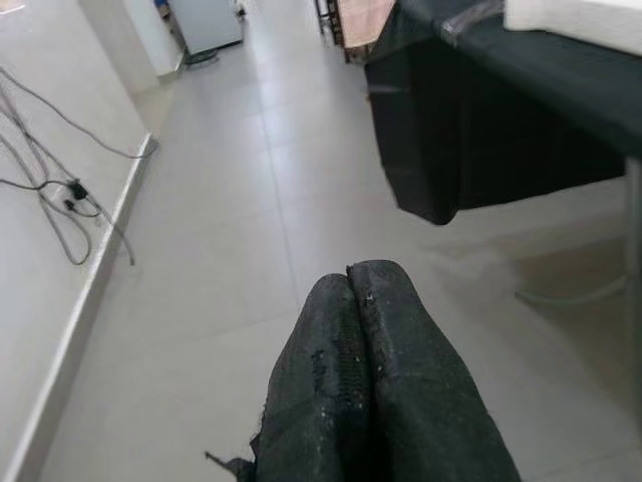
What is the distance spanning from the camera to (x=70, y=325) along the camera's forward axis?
1152 mm

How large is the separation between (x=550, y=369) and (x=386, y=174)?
0.520 meters

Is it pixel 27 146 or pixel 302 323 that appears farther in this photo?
pixel 27 146

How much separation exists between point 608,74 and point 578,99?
0.147ft

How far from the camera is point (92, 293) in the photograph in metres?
1.271

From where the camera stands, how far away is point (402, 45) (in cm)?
66.7

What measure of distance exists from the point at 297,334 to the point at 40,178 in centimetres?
140.2

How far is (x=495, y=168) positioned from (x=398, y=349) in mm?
895

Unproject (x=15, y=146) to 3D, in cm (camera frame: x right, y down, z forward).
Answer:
(-86.4, -25.9, 111.6)

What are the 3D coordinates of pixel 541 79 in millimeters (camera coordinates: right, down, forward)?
(185, -138, 352)

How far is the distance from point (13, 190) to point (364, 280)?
1.301 metres

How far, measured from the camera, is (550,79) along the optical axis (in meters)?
0.345

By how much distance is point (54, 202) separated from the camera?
4.007ft

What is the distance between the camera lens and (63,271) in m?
1.186

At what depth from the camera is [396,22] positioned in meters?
0.655

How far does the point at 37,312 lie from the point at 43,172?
1.421 ft

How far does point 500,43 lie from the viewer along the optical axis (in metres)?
0.422

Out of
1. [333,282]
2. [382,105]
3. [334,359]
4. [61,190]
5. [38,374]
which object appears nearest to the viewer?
[334,359]

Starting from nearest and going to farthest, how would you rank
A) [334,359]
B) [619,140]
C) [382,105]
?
1. [334,359]
2. [619,140]
3. [382,105]

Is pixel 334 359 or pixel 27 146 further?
pixel 27 146

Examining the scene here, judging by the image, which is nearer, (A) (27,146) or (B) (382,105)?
(B) (382,105)

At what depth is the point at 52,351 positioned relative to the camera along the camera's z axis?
3.500 ft

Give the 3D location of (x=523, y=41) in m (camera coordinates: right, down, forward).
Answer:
(0.199, -0.201, 0.413)
